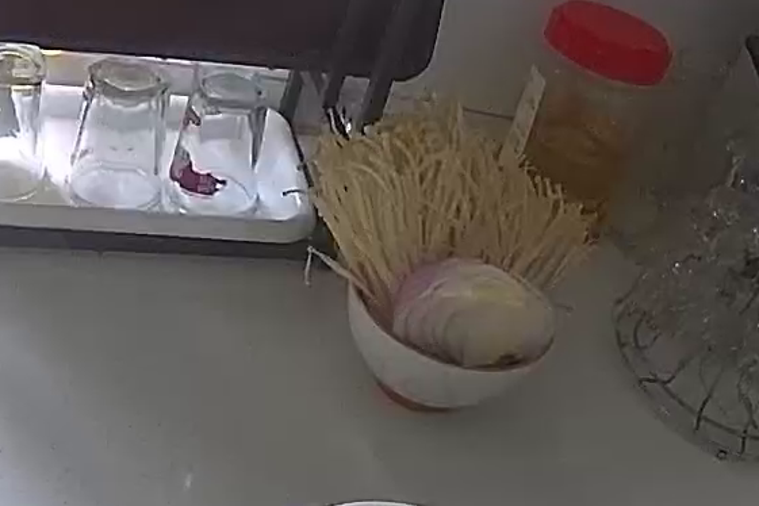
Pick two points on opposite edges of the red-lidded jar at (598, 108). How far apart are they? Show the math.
Real span ≈ 8.6 cm
Edge pixels: (528, 79), (639, 125)
Apparent span = sqrt((639 - 528)^2 + (125 - 79)^2) = 120 px
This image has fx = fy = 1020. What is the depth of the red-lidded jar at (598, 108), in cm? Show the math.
Distance from the camera = focal length * real span / apparent span = 1020 * 8.6 / 120 = 73.1 cm
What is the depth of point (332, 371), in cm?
58.7
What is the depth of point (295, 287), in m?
0.64
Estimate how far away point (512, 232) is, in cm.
57.6
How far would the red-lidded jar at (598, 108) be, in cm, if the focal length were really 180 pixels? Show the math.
Distance from the camera = focal length * real span / apparent span = 180 * 8.6 / 120 = 12.9 cm
